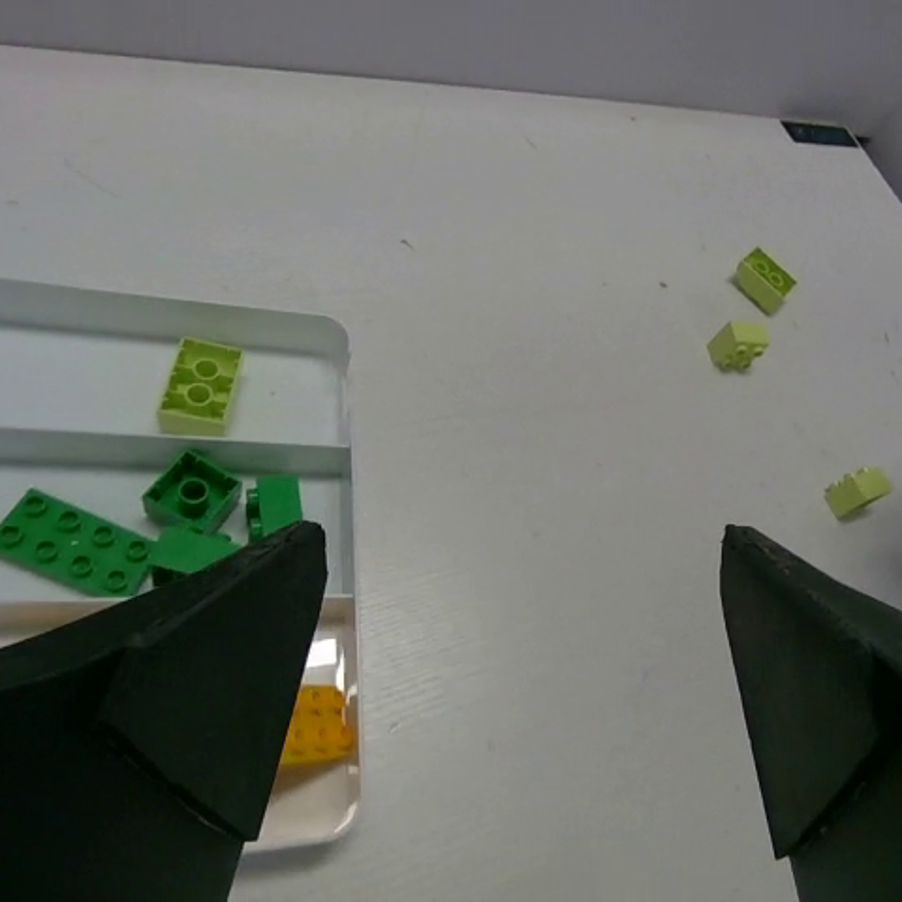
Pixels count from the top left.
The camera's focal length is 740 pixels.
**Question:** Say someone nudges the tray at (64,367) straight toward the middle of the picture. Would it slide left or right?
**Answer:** right

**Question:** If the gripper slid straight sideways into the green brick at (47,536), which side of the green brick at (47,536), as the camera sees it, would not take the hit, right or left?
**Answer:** left

